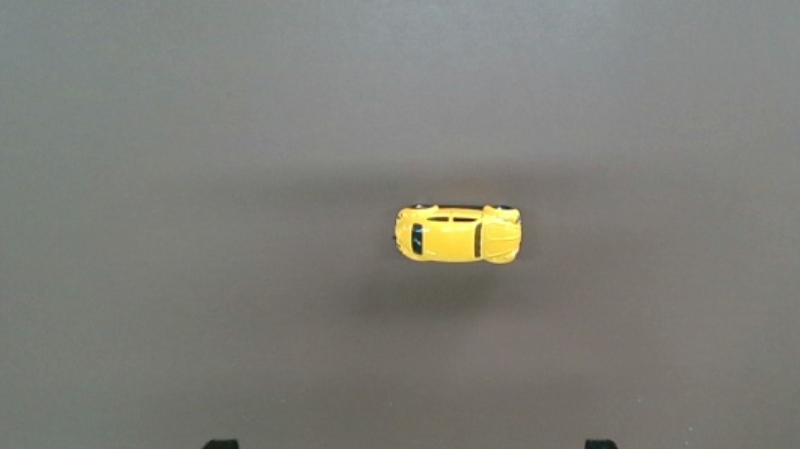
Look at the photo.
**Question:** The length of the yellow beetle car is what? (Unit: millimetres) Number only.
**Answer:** 104

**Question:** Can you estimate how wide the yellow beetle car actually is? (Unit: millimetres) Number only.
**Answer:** 47

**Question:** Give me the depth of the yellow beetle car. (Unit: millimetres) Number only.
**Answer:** 471

